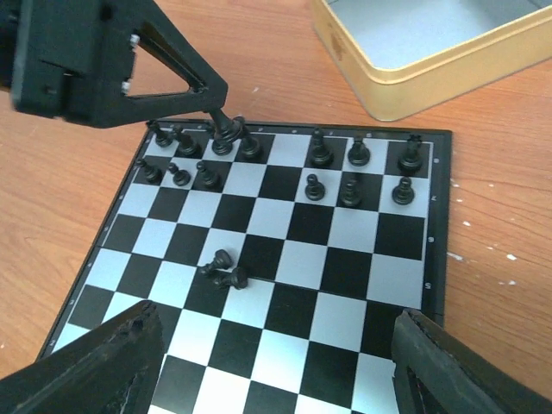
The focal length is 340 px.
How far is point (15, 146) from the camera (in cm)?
41.0
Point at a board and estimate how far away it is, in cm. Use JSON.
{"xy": [297, 341], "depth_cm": 21.6}
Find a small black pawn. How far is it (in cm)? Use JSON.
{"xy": [403, 193], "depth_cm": 23.5}
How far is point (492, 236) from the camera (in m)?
0.232
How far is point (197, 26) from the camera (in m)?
0.433
